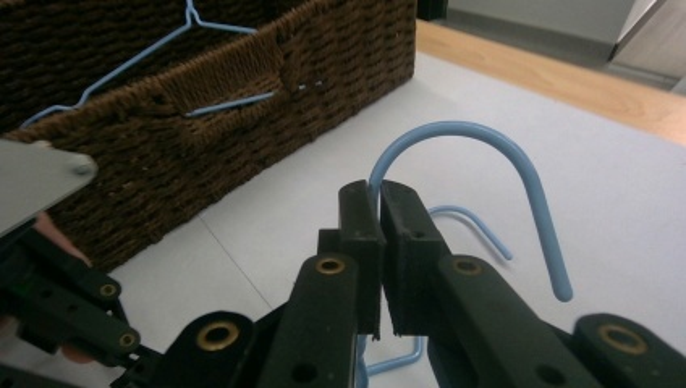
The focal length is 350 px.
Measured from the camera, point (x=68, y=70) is 38cm away.
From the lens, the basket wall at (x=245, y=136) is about 27cm away.
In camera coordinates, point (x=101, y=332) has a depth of 14cm.
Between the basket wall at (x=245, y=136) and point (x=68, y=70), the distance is 26cm.
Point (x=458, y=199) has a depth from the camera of 26cm.
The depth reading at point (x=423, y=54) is 39cm.
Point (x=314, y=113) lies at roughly 30cm from the camera.
